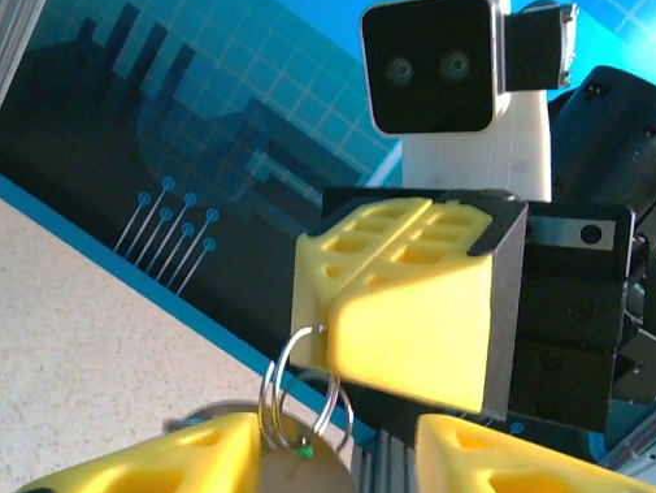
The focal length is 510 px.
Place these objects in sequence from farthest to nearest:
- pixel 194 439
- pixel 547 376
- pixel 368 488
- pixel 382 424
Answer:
1. pixel 382 424
2. pixel 368 488
3. pixel 547 376
4. pixel 194 439

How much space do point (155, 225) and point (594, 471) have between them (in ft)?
2.33

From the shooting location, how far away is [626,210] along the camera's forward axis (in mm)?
149

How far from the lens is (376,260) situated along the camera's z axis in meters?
0.11

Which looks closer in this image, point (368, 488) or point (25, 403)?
point (25, 403)

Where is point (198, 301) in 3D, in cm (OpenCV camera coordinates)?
(-19.1, 8.0, 74.2)

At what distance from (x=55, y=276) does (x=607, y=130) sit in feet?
1.98

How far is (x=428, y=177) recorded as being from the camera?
0.583ft

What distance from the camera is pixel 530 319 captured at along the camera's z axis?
154mm

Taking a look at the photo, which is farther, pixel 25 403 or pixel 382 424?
pixel 382 424

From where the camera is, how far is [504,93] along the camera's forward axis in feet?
0.51

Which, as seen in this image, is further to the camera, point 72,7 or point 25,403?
point 72,7

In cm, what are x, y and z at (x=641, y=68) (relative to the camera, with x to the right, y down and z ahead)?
(36.2, -20.6, 58.0)

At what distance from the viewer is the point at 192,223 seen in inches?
27.92

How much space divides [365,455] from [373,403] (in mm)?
75

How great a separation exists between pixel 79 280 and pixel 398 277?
24.26 inches

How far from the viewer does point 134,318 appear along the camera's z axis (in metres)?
0.63

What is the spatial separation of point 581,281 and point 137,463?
0.429 ft

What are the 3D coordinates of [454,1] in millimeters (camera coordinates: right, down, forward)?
(37, -71, 148)

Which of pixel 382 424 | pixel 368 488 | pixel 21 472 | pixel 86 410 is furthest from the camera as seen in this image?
pixel 382 424

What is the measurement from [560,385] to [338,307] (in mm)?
90

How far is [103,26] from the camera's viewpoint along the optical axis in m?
0.65

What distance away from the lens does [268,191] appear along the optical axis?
0.68m
